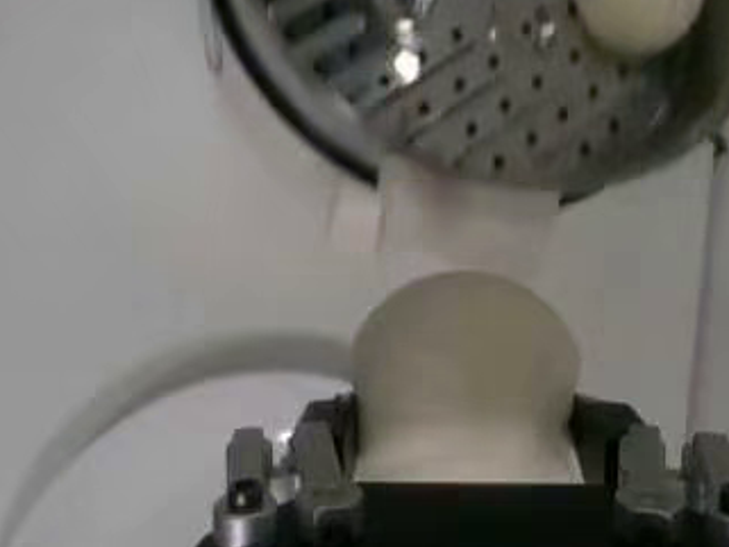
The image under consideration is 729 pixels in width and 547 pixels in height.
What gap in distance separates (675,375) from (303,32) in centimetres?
39.5

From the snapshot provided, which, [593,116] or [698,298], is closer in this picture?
[593,116]

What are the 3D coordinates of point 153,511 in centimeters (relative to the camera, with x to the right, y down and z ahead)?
(-12.8, 14.6, 47.7)

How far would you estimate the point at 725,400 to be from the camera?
0.58m

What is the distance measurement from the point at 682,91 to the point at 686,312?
0.740ft

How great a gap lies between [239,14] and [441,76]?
0.12 m

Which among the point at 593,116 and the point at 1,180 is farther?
the point at 1,180

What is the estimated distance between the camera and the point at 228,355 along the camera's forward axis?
500 millimetres

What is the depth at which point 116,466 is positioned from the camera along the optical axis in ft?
1.52

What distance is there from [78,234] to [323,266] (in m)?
0.16

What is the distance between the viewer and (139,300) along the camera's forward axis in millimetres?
490

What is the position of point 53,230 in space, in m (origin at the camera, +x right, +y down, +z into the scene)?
(-0.193, -0.028, 0.482)

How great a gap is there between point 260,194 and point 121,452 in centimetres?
18.3

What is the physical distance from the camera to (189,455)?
48.0 centimetres

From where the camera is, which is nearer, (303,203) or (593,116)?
(593,116)

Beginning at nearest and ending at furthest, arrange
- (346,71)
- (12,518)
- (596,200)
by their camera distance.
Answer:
(346,71)
(12,518)
(596,200)

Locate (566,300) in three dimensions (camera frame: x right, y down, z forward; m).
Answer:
(0.154, 0.021, 0.555)

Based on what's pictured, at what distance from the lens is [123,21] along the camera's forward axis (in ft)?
1.64

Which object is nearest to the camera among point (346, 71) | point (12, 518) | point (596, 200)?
point (346, 71)

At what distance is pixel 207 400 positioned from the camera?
18.75 inches

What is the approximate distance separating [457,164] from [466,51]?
0.208 feet

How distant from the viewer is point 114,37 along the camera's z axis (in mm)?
498

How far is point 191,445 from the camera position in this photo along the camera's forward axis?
480 millimetres
